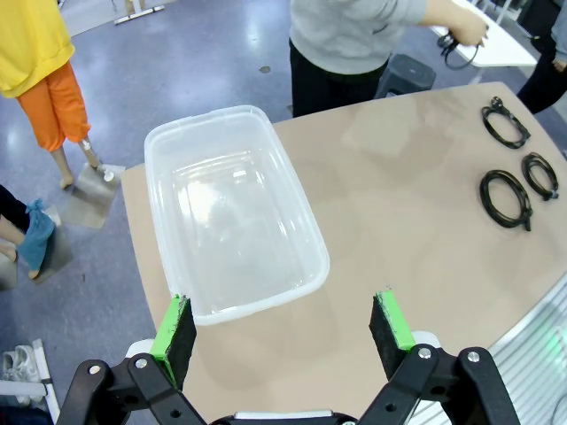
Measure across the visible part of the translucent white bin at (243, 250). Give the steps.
True size ≈ 21.3 cm
Edges: (157, 235), (301, 188)
Apparent size = sqrt((301 - 157)^2 + (235 - 188)^2) = 151 px
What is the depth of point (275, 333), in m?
0.48
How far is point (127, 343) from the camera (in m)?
1.23
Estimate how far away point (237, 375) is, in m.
0.44
